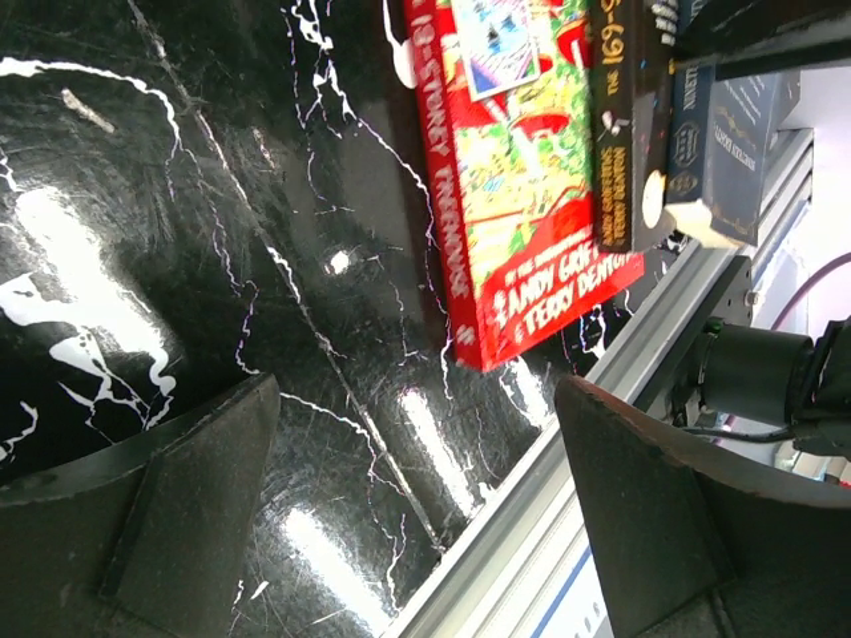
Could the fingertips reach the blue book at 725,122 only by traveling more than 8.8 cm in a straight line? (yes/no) Yes.
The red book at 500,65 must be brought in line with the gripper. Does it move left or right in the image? Left.
